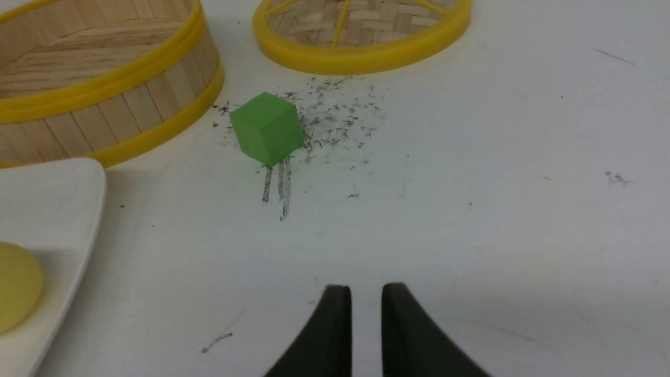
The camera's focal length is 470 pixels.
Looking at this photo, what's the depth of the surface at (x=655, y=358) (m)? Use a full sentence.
The camera is separated from the surface at (x=655, y=358) by 0.205 meters.
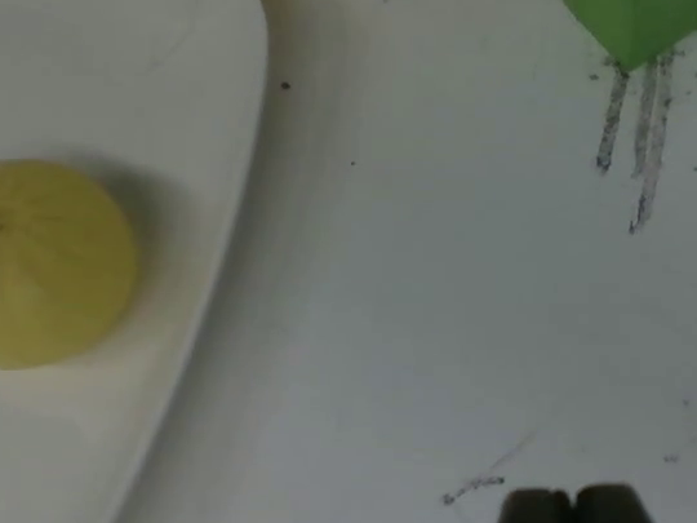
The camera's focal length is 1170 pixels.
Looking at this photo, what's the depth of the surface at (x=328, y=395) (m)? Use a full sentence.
The camera is separated from the surface at (x=328, y=395) by 0.310 meters.
